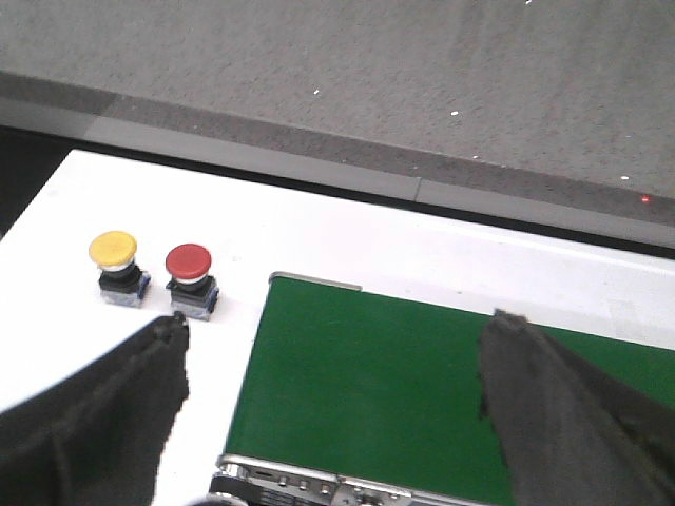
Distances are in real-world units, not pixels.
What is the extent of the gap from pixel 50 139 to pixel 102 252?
0.922 feet

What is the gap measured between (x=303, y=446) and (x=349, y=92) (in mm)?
397

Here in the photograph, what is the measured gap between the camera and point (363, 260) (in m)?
0.556

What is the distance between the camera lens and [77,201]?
22.36 inches

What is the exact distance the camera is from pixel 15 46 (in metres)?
0.587

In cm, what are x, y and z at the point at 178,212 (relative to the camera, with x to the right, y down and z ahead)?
(-17.7, -1.9, 57.4)

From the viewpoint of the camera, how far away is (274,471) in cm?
34.5

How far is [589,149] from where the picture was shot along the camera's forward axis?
579mm

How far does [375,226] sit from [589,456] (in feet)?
1.697

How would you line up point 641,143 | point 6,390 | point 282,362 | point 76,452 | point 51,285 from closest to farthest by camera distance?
1. point 76,452
2. point 282,362
3. point 6,390
4. point 51,285
5. point 641,143

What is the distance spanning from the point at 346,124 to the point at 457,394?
11.82 inches

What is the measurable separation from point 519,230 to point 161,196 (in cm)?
41.8

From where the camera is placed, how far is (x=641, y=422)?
7.2cm

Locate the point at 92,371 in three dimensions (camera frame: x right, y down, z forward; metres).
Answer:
(-0.040, 0.023, 0.085)

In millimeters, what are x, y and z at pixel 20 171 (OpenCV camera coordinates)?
(-367, -68, 602)

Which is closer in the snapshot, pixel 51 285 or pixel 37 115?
pixel 51 285

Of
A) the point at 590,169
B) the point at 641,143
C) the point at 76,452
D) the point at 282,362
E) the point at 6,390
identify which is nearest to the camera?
the point at 76,452

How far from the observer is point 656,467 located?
0.215ft

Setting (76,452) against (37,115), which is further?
(37,115)

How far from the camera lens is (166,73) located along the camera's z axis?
58.5cm

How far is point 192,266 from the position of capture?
440 millimetres

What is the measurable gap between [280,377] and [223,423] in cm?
8.1

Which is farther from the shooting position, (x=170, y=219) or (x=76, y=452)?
(x=170, y=219)
